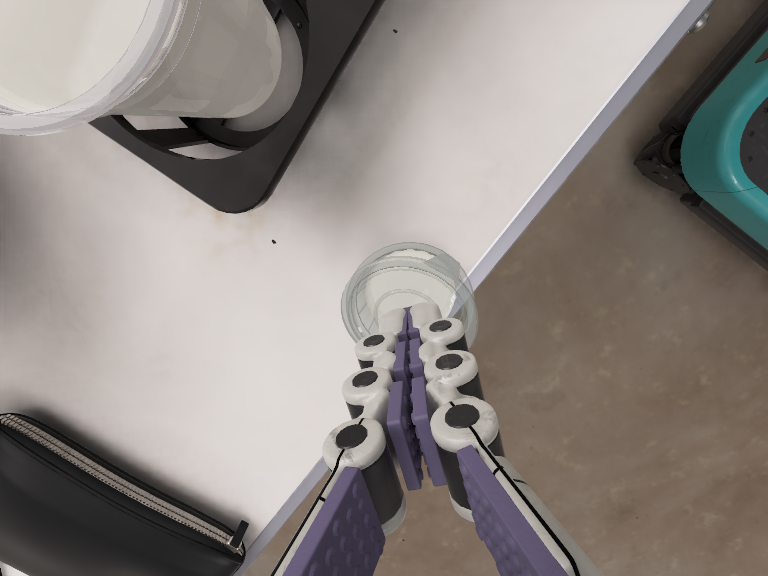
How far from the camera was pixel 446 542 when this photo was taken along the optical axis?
115.1 cm

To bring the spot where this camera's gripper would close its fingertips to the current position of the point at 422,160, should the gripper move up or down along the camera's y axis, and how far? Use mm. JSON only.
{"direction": "up", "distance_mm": 86}

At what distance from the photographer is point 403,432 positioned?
0.094 meters

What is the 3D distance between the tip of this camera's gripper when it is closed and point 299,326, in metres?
0.095

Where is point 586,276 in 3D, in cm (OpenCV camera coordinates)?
(46.9, -2.7, 89.9)

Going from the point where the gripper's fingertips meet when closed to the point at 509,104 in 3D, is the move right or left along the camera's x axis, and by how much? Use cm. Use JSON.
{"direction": "right", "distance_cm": 4.7}

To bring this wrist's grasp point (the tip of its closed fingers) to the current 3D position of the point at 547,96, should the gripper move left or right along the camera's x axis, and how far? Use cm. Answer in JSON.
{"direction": "right", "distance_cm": 6.4}

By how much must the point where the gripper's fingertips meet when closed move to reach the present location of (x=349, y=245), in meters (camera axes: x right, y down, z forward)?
(-0.030, -0.046, 0.058)

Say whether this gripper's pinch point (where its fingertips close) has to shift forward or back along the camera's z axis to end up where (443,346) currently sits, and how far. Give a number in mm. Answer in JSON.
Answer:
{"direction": "back", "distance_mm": 24}

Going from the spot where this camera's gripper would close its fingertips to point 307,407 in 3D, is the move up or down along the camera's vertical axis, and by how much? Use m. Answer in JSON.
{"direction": "down", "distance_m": 0.049}

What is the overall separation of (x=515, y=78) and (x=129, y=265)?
0.733ft

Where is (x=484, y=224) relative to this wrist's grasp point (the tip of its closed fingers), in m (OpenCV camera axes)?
(0.039, -0.056, 0.050)

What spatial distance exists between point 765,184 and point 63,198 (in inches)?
34.04

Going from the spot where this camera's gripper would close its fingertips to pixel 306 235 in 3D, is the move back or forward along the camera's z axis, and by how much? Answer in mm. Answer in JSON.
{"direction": "forward", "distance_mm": 58}

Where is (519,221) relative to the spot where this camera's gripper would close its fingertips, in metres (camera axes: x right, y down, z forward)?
(0.056, -0.057, 0.048)

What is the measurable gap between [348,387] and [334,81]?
11.1 centimetres

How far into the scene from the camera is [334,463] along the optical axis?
0.085 m

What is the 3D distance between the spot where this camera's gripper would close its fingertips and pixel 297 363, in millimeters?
104

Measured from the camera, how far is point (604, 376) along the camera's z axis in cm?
96.5

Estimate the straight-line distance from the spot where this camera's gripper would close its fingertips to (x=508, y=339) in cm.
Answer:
86.7
